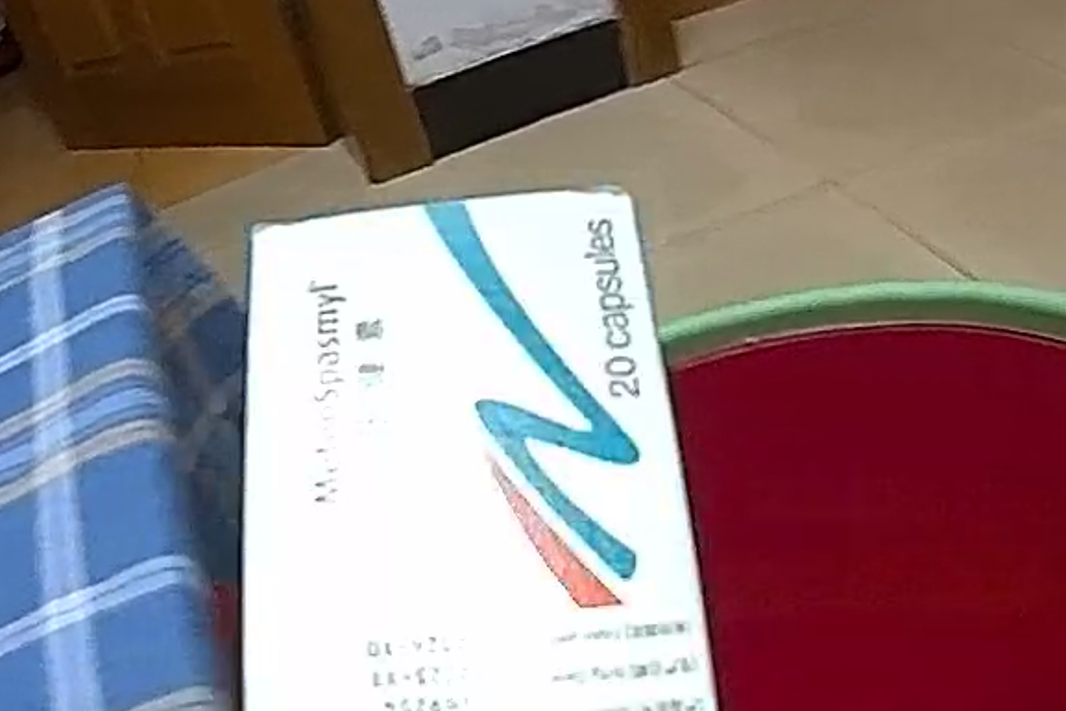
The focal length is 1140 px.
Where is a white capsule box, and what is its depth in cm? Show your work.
Pixel: (483, 578)
Endpoints: (243, 591), (696, 555)
Apparent size = sqrt((696 - 243)^2 + (591 - 555)^2) = 454 px
True size: about 4.8 cm
Distance = focal length * true size / apparent size = 1140 * 4.8 / 454 = 12.1 cm
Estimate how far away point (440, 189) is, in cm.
165.9
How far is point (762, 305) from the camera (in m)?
0.337
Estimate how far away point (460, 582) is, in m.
0.117
